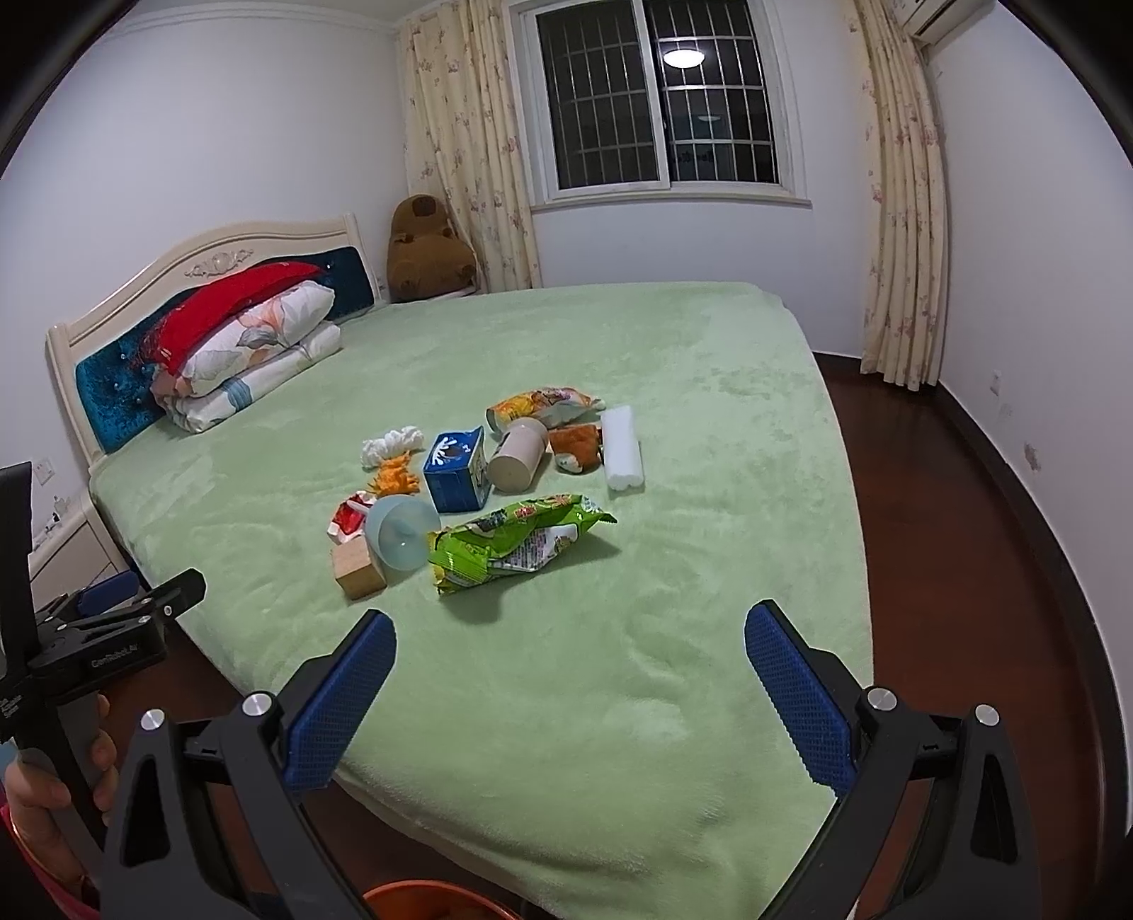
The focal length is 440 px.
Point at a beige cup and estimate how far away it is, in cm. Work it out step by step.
Location: (521, 457)
Opposite edges: (499, 445), (538, 467)
Span in the image = √((538 − 499)² + (467 − 445)²) = 45 px
Real span ≈ 4.5 cm
Distance = focal length × real span / span in the image = 440 × 4.5 / 45 = 44.0 cm
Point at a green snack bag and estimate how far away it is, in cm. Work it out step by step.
Location: (514, 542)
Opposite edges: (508, 505), (532, 572)
Span in the image = √((532 − 508)² + (572 − 505)²) = 71 px
Real span ≈ 5.2 cm
Distance = focal length × real span / span in the image = 440 × 5.2 / 71 = 32.2 cm
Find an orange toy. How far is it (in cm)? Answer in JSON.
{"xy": [397, 478], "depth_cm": 45.5}
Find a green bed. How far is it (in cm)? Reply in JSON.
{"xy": [709, 397], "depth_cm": 57.2}
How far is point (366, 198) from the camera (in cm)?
189.6
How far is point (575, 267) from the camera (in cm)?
226.0
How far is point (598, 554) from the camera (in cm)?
33.6
